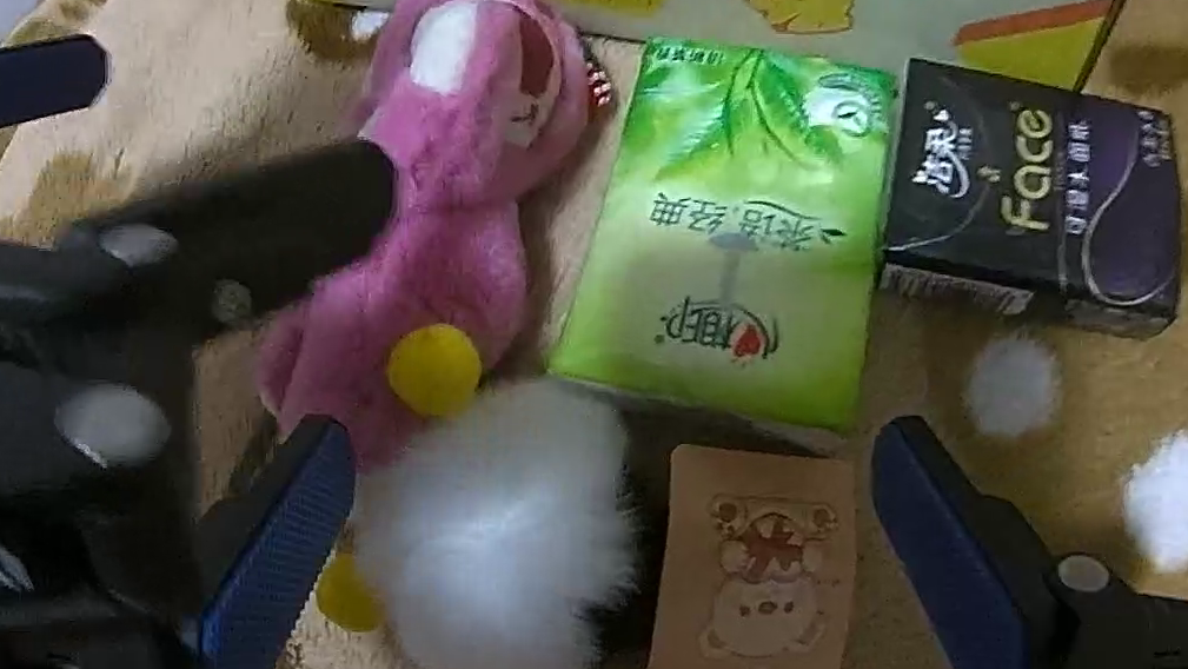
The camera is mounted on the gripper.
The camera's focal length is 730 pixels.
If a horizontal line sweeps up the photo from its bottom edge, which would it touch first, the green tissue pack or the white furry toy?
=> the white furry toy
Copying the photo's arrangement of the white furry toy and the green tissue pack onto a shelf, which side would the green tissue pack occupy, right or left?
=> right
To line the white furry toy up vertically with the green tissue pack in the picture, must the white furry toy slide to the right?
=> yes
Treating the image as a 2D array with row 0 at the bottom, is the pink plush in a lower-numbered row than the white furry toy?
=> no
